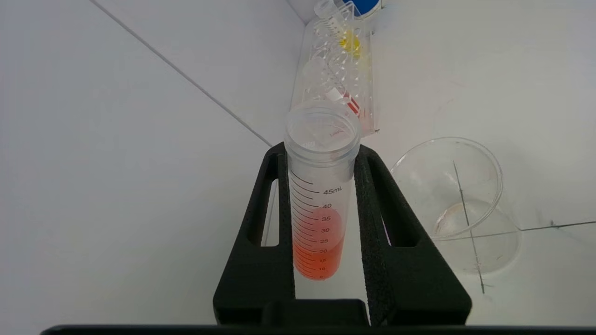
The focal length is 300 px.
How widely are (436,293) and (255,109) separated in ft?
1.51

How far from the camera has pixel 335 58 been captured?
447 mm

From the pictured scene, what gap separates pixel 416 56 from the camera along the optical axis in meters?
0.44

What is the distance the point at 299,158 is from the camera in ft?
0.38

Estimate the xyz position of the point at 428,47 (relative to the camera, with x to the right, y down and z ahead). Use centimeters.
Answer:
(19.5, -17.2, 43.6)

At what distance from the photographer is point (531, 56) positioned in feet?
1.09

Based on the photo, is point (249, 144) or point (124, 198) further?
point (249, 144)

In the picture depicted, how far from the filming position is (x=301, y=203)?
131mm

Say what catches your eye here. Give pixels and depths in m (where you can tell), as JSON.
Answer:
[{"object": "tube", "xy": [320, 204], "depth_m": 0.129}, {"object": "beaker", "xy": [458, 196]}]

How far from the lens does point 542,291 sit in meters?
0.23

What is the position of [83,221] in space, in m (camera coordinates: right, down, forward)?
(-0.194, 0.051, 0.273)

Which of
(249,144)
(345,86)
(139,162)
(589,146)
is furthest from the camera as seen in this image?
(249,144)

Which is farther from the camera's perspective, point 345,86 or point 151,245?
point 345,86

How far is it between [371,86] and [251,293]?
0.44 meters

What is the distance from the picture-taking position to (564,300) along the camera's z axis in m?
0.22

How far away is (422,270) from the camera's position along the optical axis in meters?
0.07

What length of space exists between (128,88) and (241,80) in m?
0.19

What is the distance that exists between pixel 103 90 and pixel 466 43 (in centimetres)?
44.9
